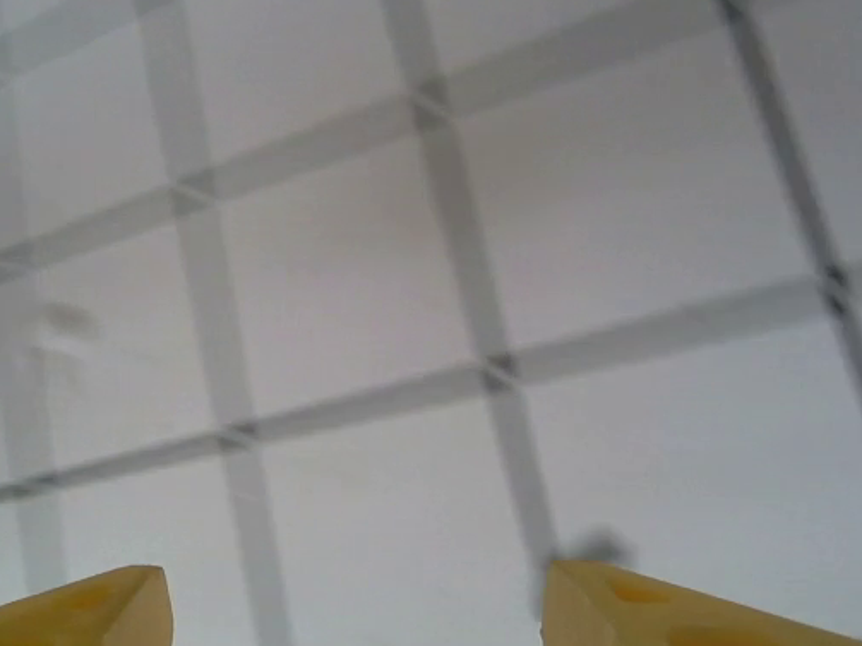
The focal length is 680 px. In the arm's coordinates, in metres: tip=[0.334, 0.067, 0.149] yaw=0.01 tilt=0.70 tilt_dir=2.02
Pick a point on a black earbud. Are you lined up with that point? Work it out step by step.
Black earbud: pixel (593, 544)
Spot straight below the gripper: (498, 514)
Error right in the image ≈ 0.029 m
Error up in the image ≈ -0.008 m
Image right, in the arm's axes = (cos(yaw), sin(yaw)) = (cos(0.01), sin(0.01)) = (1.000, 0.010)
Image up, in the arm's axes = (-sin(yaw), cos(yaw)) = (-0.010, 1.000)
Move = error right × image right + error up × image up = 0.029 × (1.000, 0.010) + (-0.008) × (-0.010, 1.000) = (0.029, -0.008) m
New position = tip + move = (0.334, 0.067) + (0.029, -0.008) = (0.363, 0.059) m
Length of the move = √(0.029² + (-0.008)²) = 0.030 m
Lined up (within 0.02 m)? 0.030 ≥ 0.02, so no
